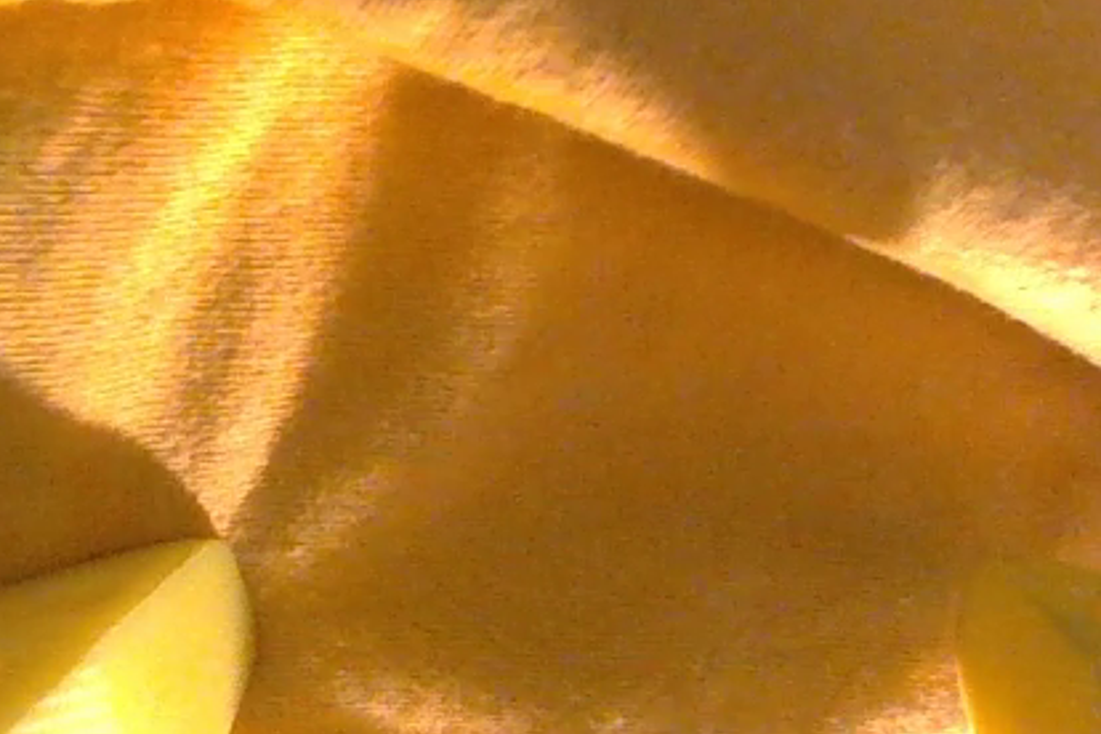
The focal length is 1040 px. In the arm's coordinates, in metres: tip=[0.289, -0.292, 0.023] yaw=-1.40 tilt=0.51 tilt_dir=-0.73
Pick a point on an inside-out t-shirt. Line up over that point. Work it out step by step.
Inside-out t-shirt: at (607, 256)
Where the gripper would land: (592, 606)
Gap right in the picture ~ 0.004 m
Gap up in the picture ~ 0.031 m
Picture right, in the arm's axes = (cos(yaw), sin(yaw)) = (cos(-1.40), sin(-1.40)) = (0.170, -0.985)
Picture up, in the arm's axes = (-sin(yaw), cos(yaw)) = (0.985, 0.170)
Move = gap right * picture right + gap up * picture up = 0.004 * (0.170, -0.985) + 0.031 * (0.985, 0.170) = (0.031, 0.001) m
Goal = tip + move = (0.289, -0.292) + (0.031, 0.001) = (0.320, -0.291) m
Distance to move = sqrt(0.031**2 + 0.001**2) = 0.031 m
Lined up before the move (within 0.02 m)? 0.031 >= 0.02, so no
